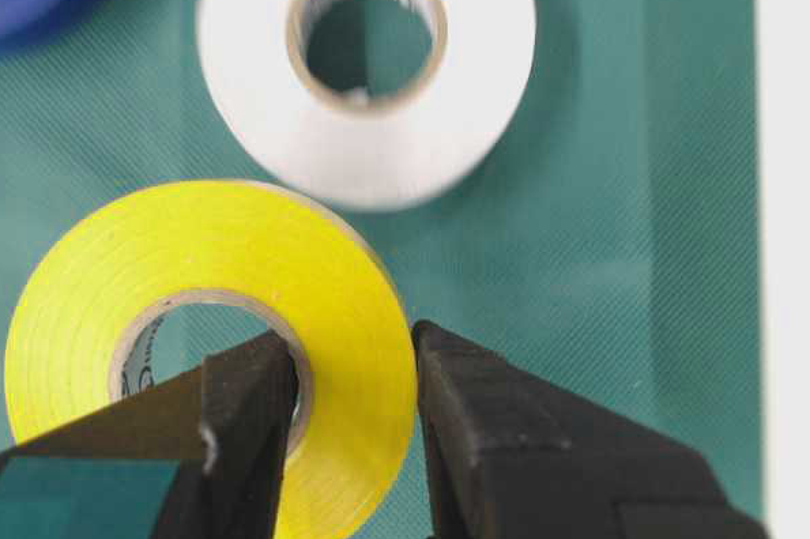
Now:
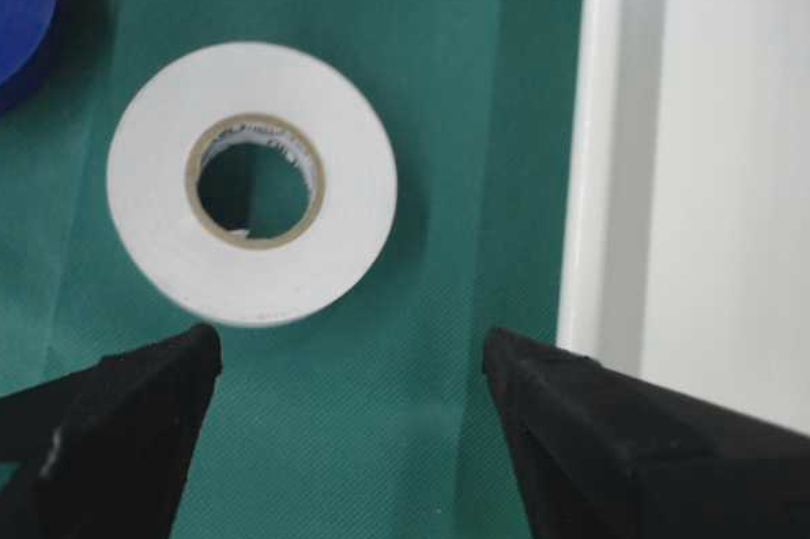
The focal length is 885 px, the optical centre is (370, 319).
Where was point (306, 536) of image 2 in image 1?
hidden
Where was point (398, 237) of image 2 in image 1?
[546, 70]
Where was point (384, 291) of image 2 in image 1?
[538, 138]
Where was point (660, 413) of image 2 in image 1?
on the gripper
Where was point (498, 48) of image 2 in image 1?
out of view
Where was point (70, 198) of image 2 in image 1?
[173, 96]
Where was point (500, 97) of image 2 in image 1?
out of view
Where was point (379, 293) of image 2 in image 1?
[532, 141]
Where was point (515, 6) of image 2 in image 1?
out of view
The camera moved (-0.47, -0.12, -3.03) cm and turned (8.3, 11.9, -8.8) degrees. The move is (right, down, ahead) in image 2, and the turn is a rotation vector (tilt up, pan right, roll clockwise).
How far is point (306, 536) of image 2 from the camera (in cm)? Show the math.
In image 1: hidden, so can't triangulate
Depth ≈ 24.4 cm
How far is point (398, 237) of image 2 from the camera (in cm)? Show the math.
In image 1: (546, 70)
Lens distortion: small
With the camera's turn undone = (546, 70) rotated by (-8.3, -11.9, 8.8) degrees = (383, 222)
Parallax in x = 383 - 398 = -15 px
Pixels from centre = 383 - 370 = 13 px
Depth = (focal length · move right - pixels from centre · move ahead) / parallax = (885 · (-0.47) - 13 · (-3.03)) / (-15) = (-415.95 - (-39.39)) / (-15) = -376.56 / (-15) = 25.1 cm
